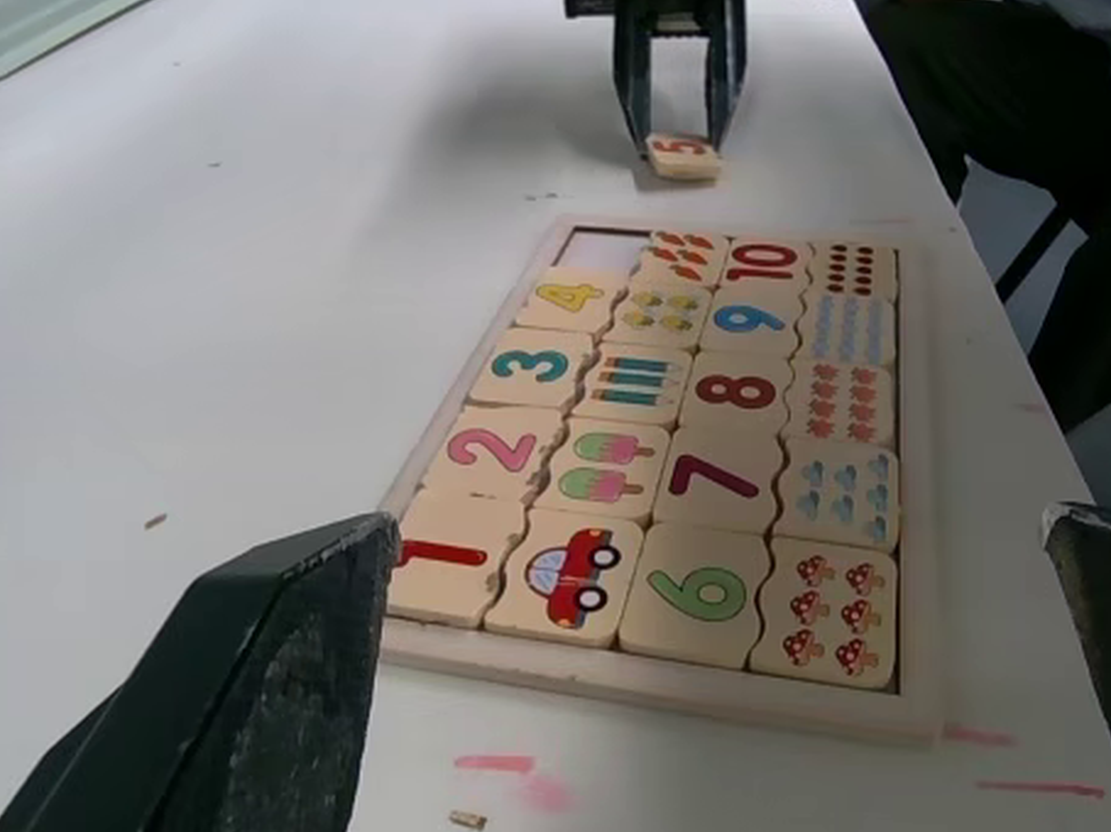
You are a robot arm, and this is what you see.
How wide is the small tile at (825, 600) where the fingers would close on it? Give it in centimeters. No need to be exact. 3 centimeters.
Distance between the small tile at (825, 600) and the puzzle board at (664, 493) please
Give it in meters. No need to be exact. 0.05 meters.
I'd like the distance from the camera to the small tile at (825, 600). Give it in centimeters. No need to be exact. 20 centimeters.
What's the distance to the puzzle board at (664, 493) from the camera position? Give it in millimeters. 229 millimeters.
